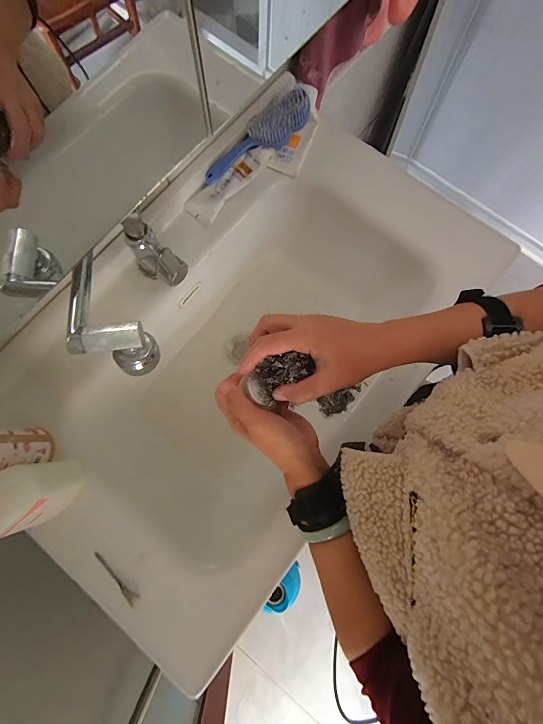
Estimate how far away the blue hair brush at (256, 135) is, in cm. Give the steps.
Edges: (206, 187), (309, 92)
Physical size across the view ≈ 22.9 cm
Size in pixels = √((309 − 206)² + (187 − 92)²) = 140 px
Focal length ≈ 340 px
Depth = focal length × physical size ÷ size in pixels = 340 × 22.9 ÷ 140 = 55.6 cm
